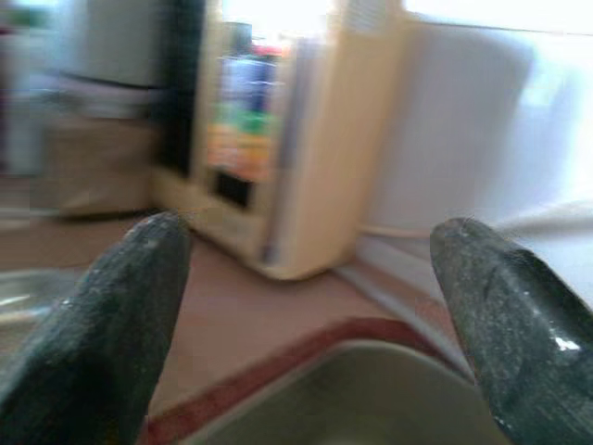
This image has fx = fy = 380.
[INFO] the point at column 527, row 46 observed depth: 13.2 inches
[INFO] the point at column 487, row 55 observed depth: 14.1 inches
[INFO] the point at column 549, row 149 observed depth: 13.0 inches
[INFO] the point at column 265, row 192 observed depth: 13.0 inches
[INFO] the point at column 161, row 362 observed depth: 3.0 inches
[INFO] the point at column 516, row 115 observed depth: 13.6 inches
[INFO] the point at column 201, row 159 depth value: 15.0 inches
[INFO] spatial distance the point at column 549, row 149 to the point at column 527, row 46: 3.8 inches
